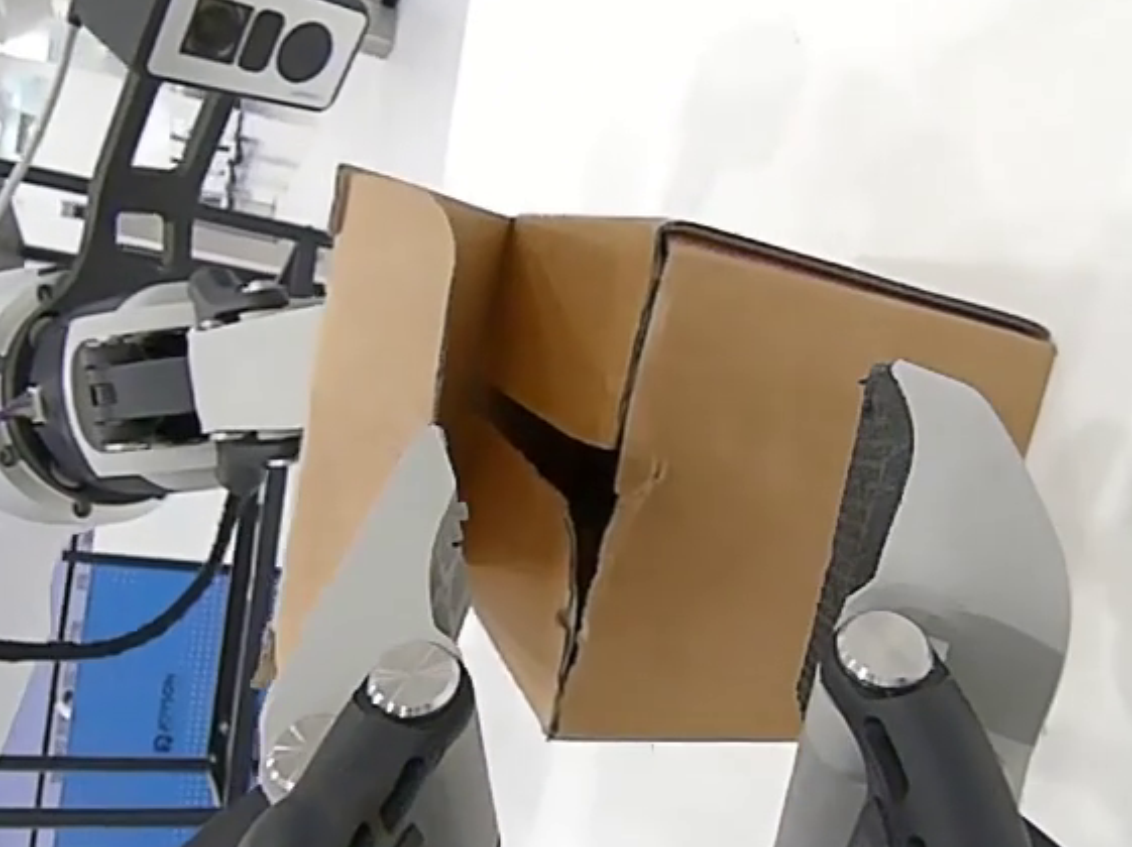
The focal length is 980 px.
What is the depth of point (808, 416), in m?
0.152
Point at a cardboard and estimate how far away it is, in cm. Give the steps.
Location: (642, 398)
Endpoints: (620, 739), (703, 229)
Span in the image = sqrt((703 - 620)^2 + (739 - 229)^2) = 517 px
Real span: about 8.1 cm
Depth = focal length * real span / span in the image = 980 * 8.1 / 517 = 15.4 cm
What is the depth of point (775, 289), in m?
0.144
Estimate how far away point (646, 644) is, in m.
0.154
